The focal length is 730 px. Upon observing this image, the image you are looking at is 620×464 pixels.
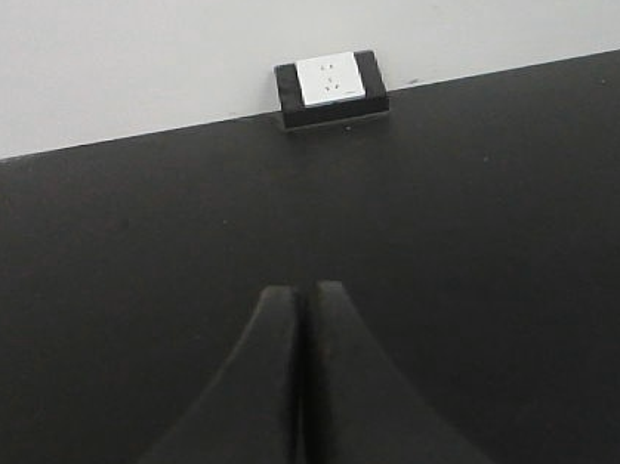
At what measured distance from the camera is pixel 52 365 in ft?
1.89

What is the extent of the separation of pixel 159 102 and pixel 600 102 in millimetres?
591

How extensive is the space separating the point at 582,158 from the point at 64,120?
69.1cm

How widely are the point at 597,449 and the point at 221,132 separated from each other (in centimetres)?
69.2

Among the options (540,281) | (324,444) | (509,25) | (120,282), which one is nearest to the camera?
(324,444)

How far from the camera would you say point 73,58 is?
0.99 meters

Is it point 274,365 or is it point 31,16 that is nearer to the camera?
point 274,365

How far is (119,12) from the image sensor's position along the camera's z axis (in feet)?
3.16

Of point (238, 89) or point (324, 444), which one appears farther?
point (238, 89)

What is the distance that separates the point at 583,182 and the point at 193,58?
55.6 cm

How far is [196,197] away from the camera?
2.688ft

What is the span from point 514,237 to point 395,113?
0.37m

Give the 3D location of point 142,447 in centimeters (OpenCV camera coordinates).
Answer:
(-10.6, 13.6, 48.4)

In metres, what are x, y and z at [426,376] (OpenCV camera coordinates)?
(0.078, 0.095, 0.500)

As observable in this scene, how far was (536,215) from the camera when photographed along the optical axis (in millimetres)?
670

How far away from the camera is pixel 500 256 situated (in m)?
0.62

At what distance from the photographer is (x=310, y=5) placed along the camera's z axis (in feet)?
3.24

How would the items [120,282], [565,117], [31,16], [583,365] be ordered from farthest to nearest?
[31,16]
[565,117]
[120,282]
[583,365]

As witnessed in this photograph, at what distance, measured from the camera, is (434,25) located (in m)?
1.02

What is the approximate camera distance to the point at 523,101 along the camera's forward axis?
937 millimetres

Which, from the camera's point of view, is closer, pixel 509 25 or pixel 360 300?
pixel 360 300

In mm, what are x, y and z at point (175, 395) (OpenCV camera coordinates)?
(-93, 113, 523)

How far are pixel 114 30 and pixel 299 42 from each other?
257mm
